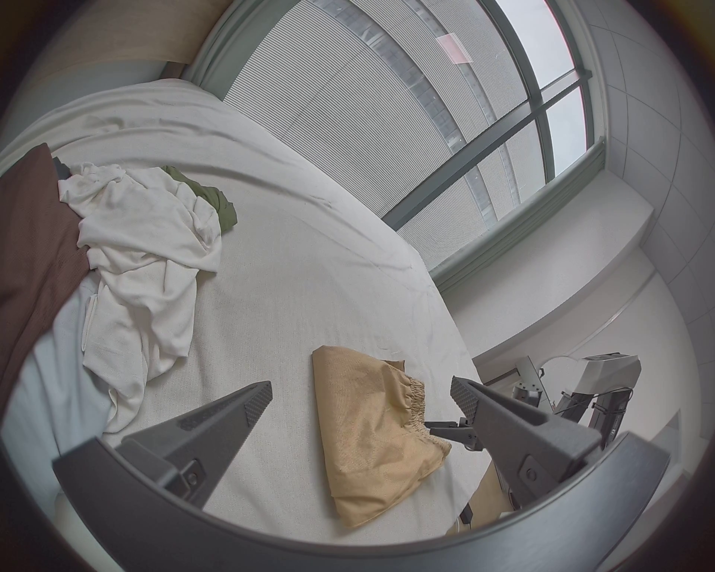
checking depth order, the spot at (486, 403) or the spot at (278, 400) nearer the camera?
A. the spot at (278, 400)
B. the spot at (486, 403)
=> B
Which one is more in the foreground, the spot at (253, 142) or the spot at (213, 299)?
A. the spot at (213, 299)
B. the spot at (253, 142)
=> A
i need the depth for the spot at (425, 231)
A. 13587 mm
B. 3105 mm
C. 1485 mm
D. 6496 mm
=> C
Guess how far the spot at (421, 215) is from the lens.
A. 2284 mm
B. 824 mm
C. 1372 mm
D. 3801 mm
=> C
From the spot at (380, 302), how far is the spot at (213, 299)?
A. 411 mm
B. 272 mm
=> A
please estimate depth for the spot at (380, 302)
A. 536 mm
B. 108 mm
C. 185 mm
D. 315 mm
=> A
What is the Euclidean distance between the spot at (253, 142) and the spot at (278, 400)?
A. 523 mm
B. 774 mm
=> B
